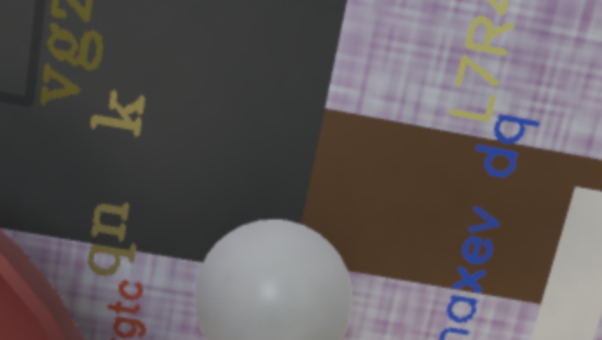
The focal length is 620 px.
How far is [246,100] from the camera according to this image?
0.195 metres

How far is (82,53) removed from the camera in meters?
0.187

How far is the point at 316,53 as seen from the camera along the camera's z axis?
7.73 inches

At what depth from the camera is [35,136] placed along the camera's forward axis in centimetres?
18.7

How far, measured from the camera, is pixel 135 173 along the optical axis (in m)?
0.192
